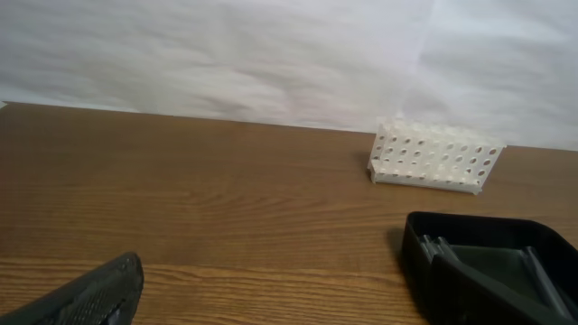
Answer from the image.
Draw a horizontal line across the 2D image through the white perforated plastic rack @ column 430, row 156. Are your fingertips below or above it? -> The fingertips appear below the white perforated plastic rack @ column 430, row 156 in the 2D image.
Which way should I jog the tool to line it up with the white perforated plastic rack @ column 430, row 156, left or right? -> My answer: right.
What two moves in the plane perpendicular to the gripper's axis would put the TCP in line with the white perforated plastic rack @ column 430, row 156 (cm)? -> It's 22.7 centimetres right and 12.5 centimetres down.
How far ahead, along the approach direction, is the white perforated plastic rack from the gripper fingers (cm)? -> Around 36.3 centimetres forward.
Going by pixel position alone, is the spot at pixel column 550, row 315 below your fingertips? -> Yes.
